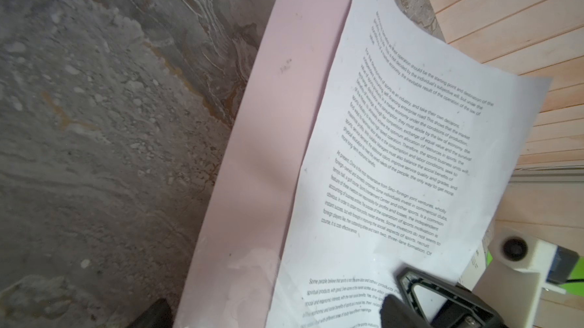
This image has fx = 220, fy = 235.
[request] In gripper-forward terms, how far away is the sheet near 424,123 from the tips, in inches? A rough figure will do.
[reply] 5 in
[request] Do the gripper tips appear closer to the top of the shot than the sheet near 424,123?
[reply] no
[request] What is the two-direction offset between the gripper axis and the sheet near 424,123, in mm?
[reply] right 135 mm, then up 45 mm
